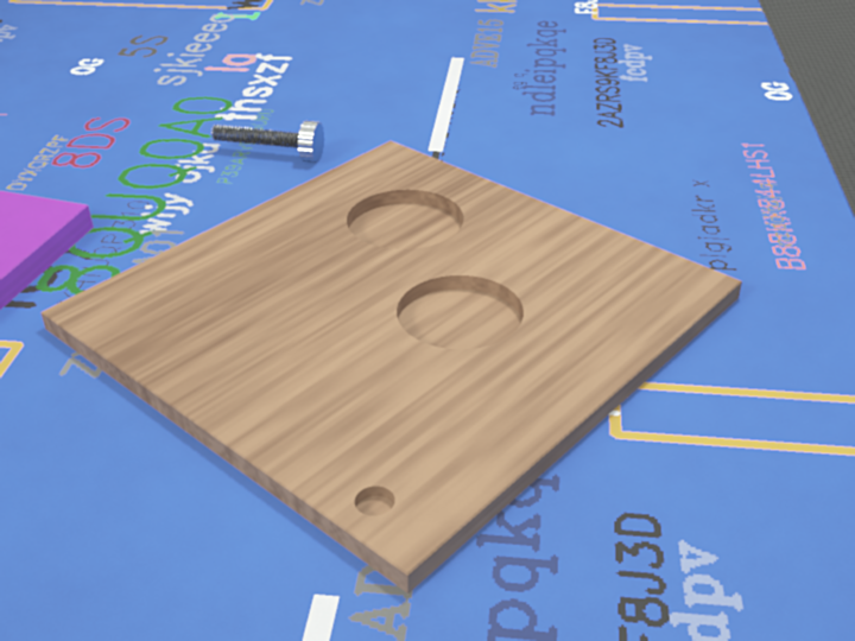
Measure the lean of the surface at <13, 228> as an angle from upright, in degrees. 90 degrees.
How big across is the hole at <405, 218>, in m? 0.050 m.
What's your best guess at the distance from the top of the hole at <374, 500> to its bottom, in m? 0.004 m.
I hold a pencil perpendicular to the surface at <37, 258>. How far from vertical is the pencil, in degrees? 89 degrees.
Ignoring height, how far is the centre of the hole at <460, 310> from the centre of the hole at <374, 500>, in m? 0.099 m.
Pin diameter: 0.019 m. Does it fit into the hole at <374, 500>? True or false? False.
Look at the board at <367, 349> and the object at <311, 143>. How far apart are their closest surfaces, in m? 0.018 m.
